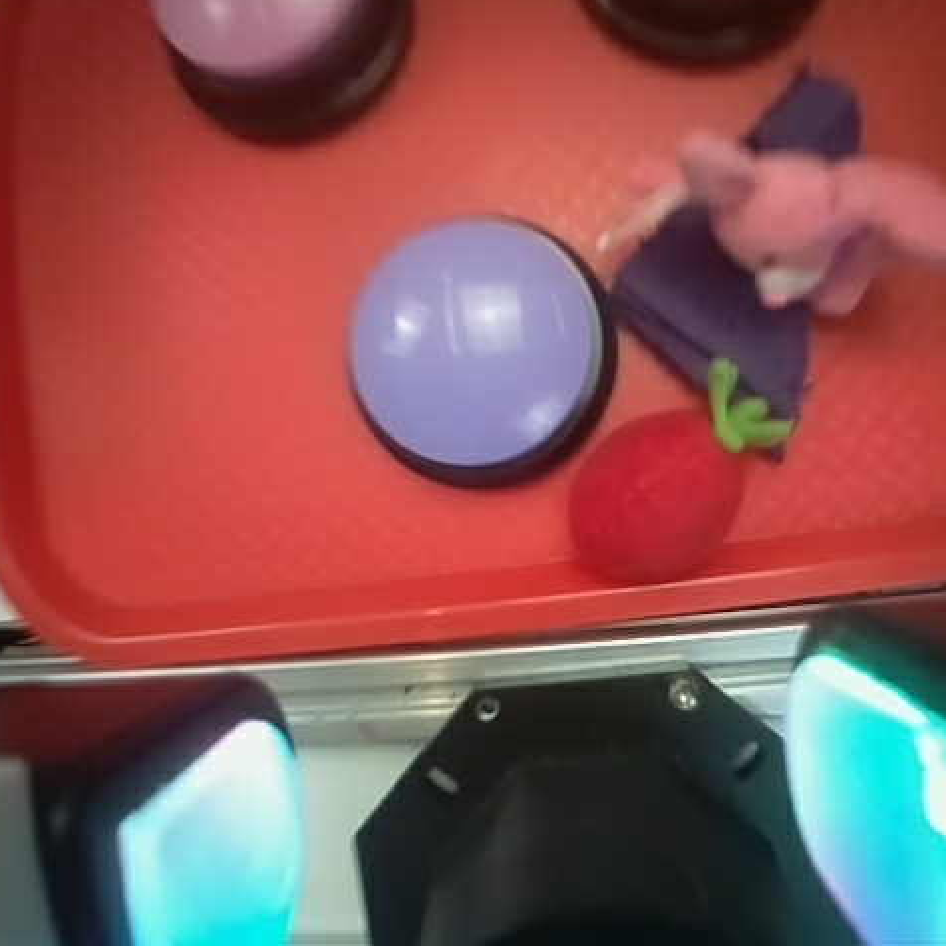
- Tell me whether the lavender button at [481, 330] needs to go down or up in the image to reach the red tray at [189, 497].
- Down
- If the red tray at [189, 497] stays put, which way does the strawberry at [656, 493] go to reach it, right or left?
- Left
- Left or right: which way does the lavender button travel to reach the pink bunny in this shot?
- Right
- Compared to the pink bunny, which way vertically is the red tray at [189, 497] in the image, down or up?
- Down
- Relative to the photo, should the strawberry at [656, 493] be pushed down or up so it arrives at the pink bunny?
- Up
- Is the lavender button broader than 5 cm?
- Yes
